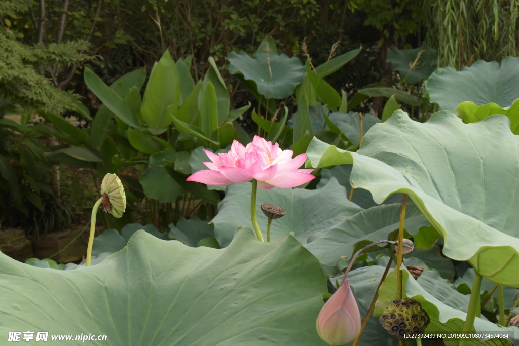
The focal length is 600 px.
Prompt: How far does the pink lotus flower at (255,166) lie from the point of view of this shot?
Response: roughly 39.5 in

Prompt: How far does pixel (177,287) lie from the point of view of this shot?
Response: roughly 40.8 in

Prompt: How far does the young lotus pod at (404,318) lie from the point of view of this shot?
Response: roughly 33.5 in

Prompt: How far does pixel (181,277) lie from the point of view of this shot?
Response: roughly 41.4 in

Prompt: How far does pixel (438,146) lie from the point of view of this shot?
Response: roughly 43.1 in

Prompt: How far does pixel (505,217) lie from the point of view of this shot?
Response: roughly 40.0 in

